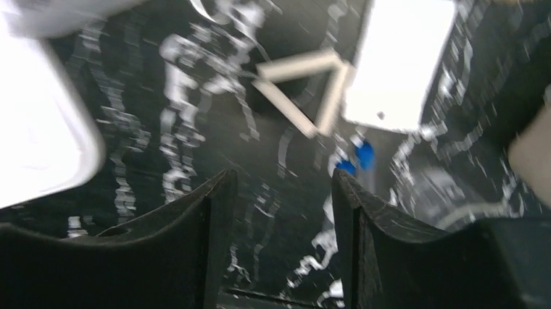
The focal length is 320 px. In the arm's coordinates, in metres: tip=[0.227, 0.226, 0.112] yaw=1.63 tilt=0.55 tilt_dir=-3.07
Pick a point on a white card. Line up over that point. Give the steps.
White card: at (410, 16)
Where the gripper would land: (287, 121)
Gap right in the picture ≈ 0.086 m
Gap up in the picture ≈ 0.075 m
Picture right, in the arm's axes = (cos(yaw), sin(yaw)) = (cos(1.63), sin(1.63)) = (-0.059, 0.998)
Picture up, in the arm's axes = (-sin(yaw), cos(yaw)) = (-0.998, -0.059)
Move = gap right * picture right + gap up * picture up = 0.086 * (-0.059, 0.998) + 0.075 * (-0.998, -0.059) = (-0.080, 0.081) m
Target = tip + move = (0.227, 0.226) + (-0.080, 0.081) = (0.147, 0.307) m
Distance to move = sqrt((-0.080)^2 + 0.081^2) = 0.114 m
Lined up to begin with (within 0.02 m)? 0.114 >= 0.02, so no
